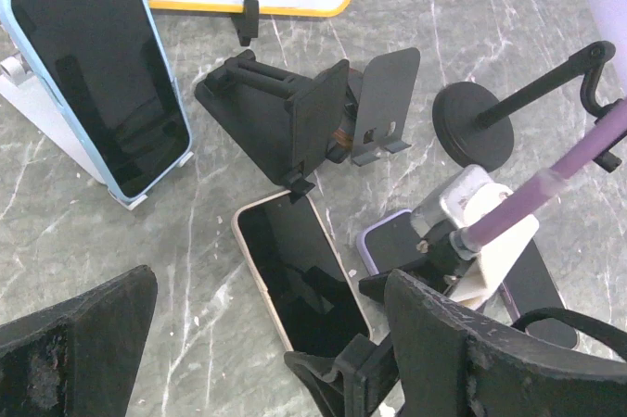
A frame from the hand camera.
1. Hey, is the hand aimed at the black phone stand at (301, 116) to within about 0.02 meters?
(a) Yes
(b) No
(b)
2. Advance the TCP 0.4 meters along its approach direction: would it remain short of the black phone stand?
(a) Yes
(b) No
(b)
